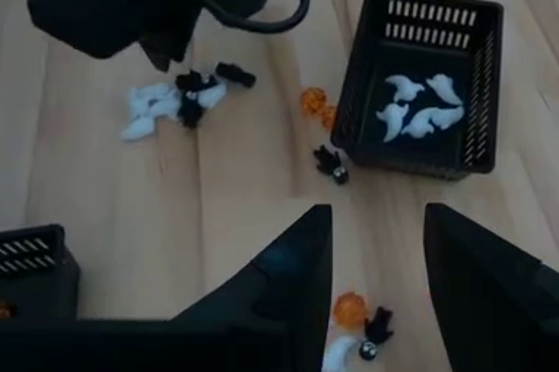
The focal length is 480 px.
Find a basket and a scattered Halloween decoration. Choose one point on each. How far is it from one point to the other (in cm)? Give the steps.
Basket: pixel (428, 35), depth ~ 42.5 cm
Scattered Halloween decoration: pixel (332, 167), depth ~ 37.2 cm
Gap in the image plane ~ 14.2 cm
Depth gap = 42.5 - 37.2 = 5.3 cm
Straight-line distance = sqrt(gap in the image plane**2 + depth gap**2) = sqrt(14.2**2 + 5.3**2) = 15.2 cm
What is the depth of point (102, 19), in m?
0.29
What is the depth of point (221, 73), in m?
0.42
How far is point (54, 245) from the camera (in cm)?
31.3
